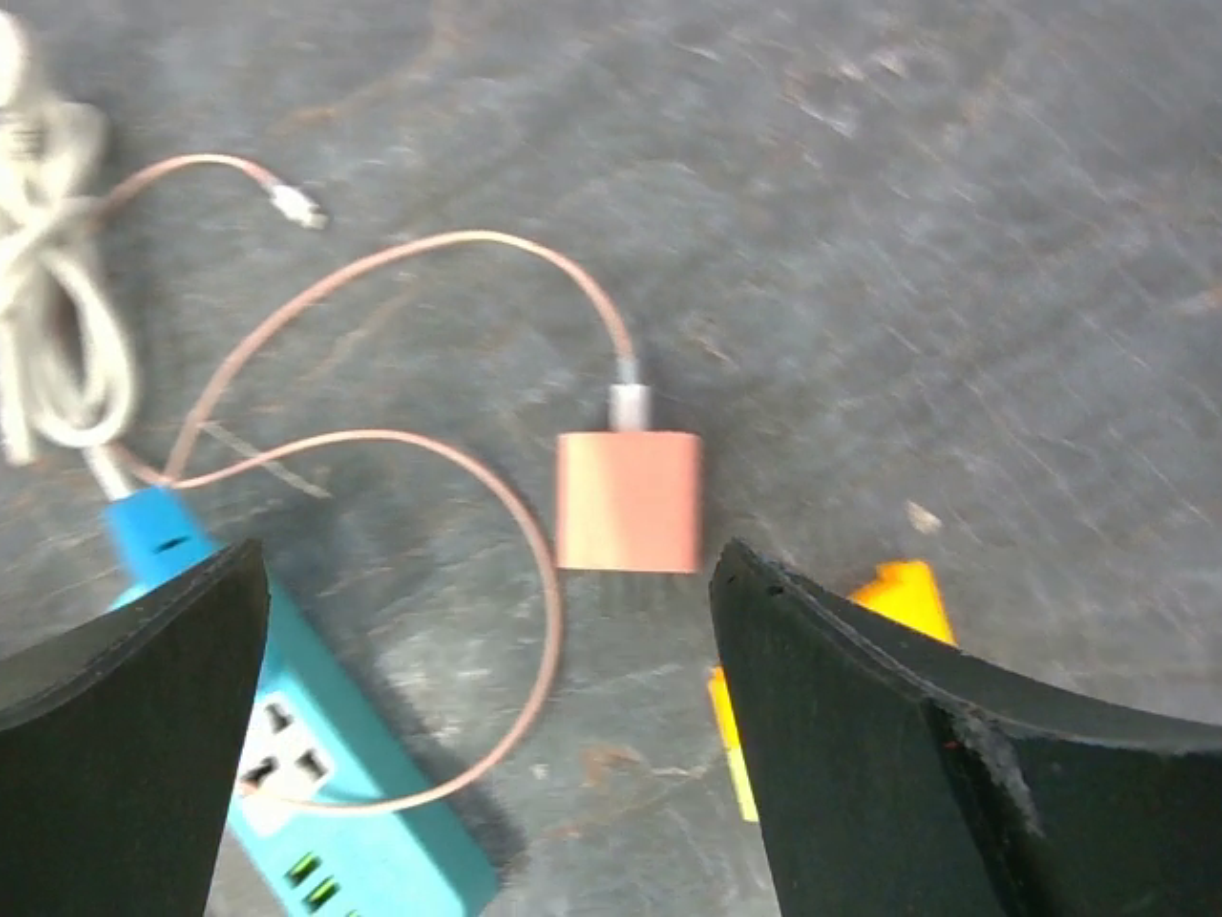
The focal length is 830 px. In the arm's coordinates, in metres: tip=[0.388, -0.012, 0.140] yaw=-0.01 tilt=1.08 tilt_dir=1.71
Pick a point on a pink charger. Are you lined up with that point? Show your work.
Pink charger: pixel (625, 501)
Where the gripper would land if lowered vertically: (591, 572)
Error right in the picture ≈ 0.012 m
Error up in the picture ≈ 0.022 m
Picture right, in the arm's axes = (cos(yaw), sin(yaw)) = (cos(-0.01), sin(-0.01)) = (1.000, -0.010)
Picture up, in the arm's axes = (-sin(yaw), cos(yaw)) = (0.010, 1.000)
Move = error right * picture right + error up * picture up = 0.012 * (1.000, -0.010) + 0.022 * (0.010, 1.000) = (0.012, 0.022) m
Goal = tip + move = (0.388, -0.012) + (0.012, 0.022) = (0.400, 0.010) m
Distance to move = sqrt(0.012^2 + 0.022^2) = 0.025 m
Lined up (within 0.02 m)? 0.025 >= 0.02, so no
